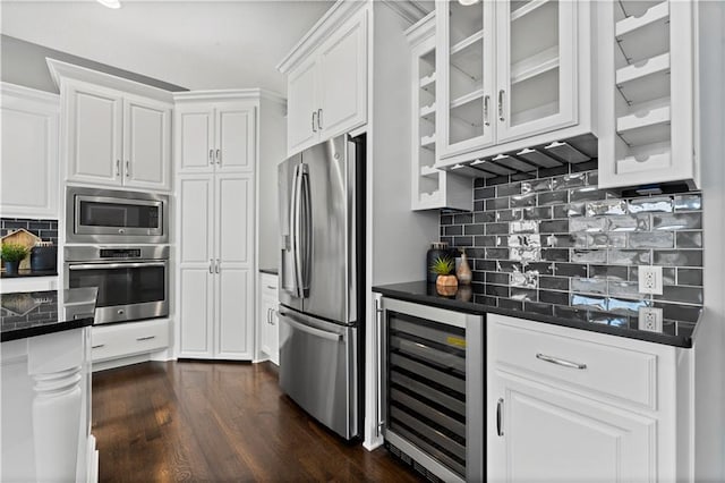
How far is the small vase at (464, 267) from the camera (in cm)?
211.7
